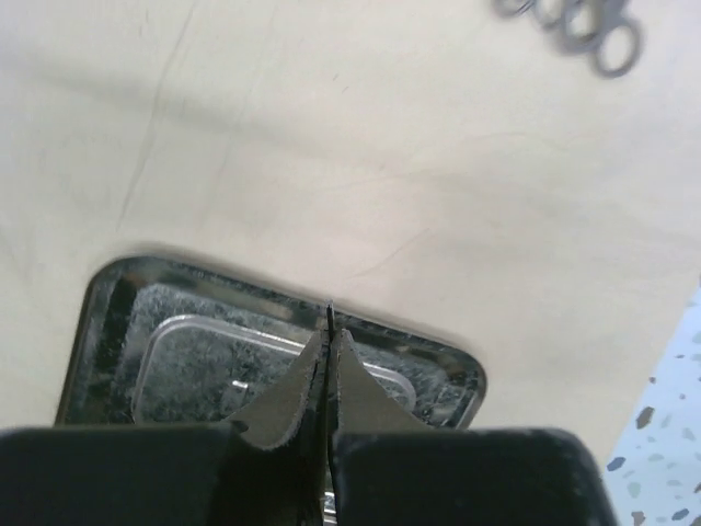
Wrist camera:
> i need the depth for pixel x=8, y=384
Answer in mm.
roughly 245 mm
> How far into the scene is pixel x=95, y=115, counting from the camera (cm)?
roughly 20.6 cm
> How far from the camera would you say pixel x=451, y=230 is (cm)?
roughly 24.9 cm
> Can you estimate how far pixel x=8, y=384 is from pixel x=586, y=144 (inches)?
roughly 14.2 in
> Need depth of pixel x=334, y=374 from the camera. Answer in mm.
roughly 103 mm
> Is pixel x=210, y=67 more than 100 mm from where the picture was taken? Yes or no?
yes
